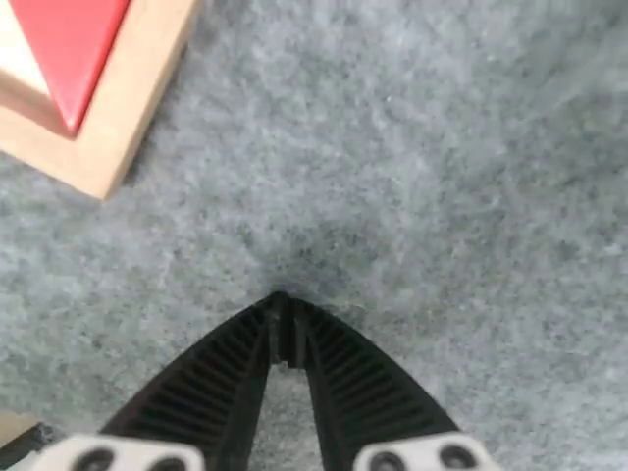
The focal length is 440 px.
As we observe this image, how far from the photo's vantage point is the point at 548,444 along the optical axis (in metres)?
0.133

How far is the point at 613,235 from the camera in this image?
0.106 meters

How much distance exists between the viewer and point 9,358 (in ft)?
0.398

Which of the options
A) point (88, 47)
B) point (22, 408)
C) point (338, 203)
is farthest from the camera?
point (22, 408)

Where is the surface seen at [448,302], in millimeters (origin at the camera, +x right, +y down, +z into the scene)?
(32, 17, 114)

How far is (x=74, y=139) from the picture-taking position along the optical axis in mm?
90

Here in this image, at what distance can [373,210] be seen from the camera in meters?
0.104

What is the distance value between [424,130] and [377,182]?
15 mm

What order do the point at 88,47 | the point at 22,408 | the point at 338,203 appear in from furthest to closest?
1. the point at 22,408
2. the point at 338,203
3. the point at 88,47

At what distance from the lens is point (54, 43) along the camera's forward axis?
3.23 inches

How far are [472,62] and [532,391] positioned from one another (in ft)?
0.297

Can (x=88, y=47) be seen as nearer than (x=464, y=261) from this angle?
Yes

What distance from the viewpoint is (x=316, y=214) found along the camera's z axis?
0.342 ft

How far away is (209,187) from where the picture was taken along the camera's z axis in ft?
0.334

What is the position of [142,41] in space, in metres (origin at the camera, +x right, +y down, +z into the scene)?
(-0.034, -0.036, 0.083)

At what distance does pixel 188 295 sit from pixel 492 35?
0.091 m

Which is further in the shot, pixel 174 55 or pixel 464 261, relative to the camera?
pixel 464 261

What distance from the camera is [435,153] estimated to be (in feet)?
0.323

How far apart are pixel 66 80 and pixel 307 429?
0.349 ft

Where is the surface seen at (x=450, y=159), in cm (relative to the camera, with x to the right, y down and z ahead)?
(2.8, -1.7, 9.9)

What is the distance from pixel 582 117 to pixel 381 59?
45mm

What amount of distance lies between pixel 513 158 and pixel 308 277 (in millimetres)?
55
